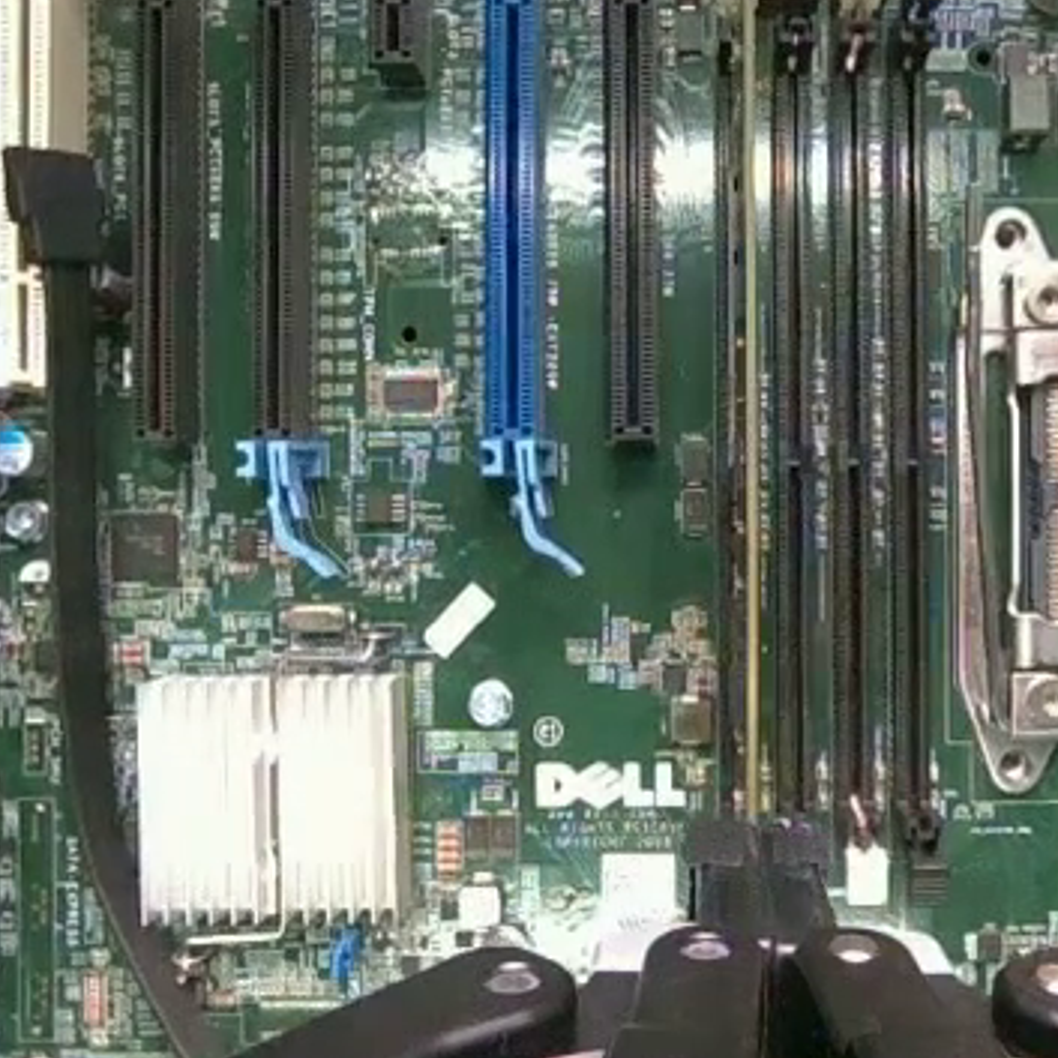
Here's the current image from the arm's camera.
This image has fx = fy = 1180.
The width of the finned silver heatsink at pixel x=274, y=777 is 4.5 cm.
